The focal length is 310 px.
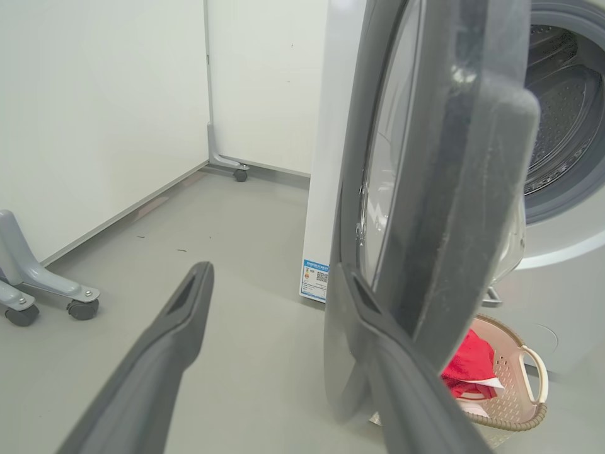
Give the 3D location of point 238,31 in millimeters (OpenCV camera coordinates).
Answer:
(-229, -705, 1115)

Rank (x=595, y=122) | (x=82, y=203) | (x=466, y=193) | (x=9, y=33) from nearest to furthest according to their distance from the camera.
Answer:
(x=466, y=193) → (x=595, y=122) → (x=9, y=33) → (x=82, y=203)

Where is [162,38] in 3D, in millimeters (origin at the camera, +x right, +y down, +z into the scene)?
(-442, -597, 956)

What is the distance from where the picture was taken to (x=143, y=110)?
94.9 centimetres

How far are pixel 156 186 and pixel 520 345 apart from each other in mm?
1117

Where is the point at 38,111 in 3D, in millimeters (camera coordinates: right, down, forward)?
(-599, -264, 654)

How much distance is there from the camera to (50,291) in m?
0.630

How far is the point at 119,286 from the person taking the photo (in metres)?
0.685

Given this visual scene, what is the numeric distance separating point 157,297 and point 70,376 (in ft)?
0.721

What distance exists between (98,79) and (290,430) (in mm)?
936

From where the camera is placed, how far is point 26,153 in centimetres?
64.5

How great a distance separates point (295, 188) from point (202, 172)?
17.16 inches

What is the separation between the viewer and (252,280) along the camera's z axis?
772 millimetres

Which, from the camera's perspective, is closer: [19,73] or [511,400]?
[511,400]

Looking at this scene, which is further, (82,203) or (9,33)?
(82,203)

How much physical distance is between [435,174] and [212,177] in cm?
132.7

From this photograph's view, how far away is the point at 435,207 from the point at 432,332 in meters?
0.047

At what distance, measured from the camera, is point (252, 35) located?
1.106 meters

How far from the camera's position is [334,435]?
485 mm

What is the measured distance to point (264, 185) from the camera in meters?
1.317

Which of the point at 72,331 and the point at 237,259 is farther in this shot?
the point at 237,259

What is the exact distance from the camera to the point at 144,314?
0.626m

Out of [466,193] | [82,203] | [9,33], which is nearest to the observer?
[466,193]
